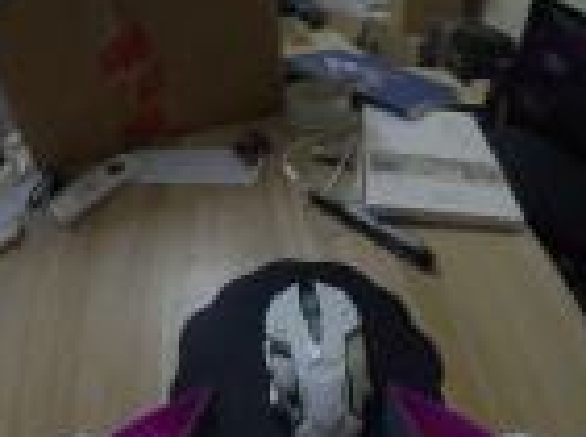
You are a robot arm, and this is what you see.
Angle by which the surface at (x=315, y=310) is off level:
10°
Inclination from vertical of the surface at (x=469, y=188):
89°
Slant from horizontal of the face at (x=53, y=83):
89°
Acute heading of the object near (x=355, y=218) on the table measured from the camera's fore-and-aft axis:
41°
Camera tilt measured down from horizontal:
42°
